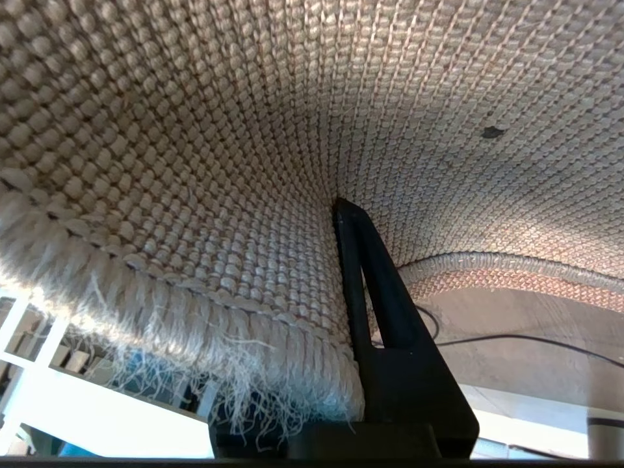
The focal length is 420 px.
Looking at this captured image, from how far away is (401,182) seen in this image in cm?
13.4

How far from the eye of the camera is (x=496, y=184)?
133 mm

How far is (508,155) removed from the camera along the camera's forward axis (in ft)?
0.404

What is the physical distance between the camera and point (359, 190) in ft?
0.437

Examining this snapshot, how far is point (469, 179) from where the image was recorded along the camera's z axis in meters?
0.133

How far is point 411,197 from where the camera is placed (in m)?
0.139

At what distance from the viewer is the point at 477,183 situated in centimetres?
13.3

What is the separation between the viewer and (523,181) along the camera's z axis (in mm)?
131

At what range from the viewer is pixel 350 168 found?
0.125 meters
